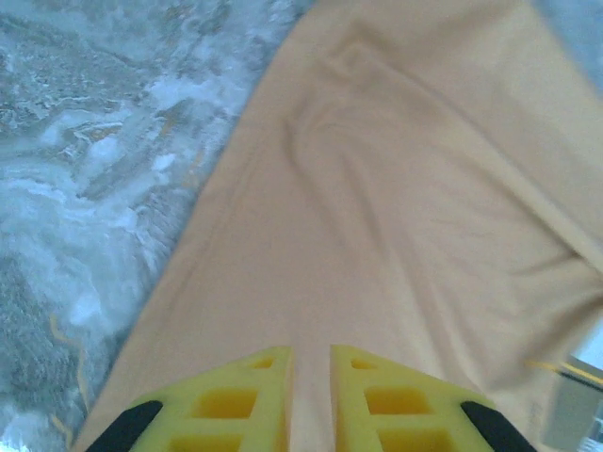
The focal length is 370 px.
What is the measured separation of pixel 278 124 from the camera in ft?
0.626

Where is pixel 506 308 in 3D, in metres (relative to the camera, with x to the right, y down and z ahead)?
(0.134, 0.055, 0.246)

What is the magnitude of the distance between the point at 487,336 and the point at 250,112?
0.204 meters

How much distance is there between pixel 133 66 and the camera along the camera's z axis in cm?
16.8

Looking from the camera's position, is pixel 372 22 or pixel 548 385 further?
pixel 548 385

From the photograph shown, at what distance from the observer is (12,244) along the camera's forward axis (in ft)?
0.508

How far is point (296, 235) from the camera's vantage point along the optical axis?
196mm

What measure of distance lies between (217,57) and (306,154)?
0.212 ft

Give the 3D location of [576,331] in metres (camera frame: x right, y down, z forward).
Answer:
(0.198, 0.077, 0.269)

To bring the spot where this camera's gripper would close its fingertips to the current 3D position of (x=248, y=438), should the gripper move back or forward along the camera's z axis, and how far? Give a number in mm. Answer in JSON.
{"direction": "back", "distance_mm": 39}

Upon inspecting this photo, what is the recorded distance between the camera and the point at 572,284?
0.266 meters

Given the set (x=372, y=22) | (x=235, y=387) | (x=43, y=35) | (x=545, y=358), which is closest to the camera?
(x=235, y=387)

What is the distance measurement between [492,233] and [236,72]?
7.28 inches

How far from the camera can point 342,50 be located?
0.201 m

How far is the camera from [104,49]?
0.164 meters

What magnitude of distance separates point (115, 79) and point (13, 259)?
0.090 meters

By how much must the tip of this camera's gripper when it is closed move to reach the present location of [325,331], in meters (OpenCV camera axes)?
(0.009, 0.023, 0.110)

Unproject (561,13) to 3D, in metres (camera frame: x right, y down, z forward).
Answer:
(0.177, -0.148, 0.254)

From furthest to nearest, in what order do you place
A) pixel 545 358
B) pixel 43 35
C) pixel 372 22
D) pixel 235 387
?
1. pixel 545 358
2. pixel 372 22
3. pixel 43 35
4. pixel 235 387

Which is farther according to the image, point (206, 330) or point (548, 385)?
point (548, 385)

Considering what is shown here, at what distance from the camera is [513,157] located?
24.3 cm

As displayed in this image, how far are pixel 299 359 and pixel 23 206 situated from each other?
0.148 meters

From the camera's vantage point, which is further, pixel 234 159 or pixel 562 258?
pixel 562 258

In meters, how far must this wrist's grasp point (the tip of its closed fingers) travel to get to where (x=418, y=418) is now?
0.039

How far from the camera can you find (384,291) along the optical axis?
0.704ft

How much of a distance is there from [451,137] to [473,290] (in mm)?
98

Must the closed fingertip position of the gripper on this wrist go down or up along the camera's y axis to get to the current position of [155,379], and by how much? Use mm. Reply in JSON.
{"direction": "down", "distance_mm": 38}
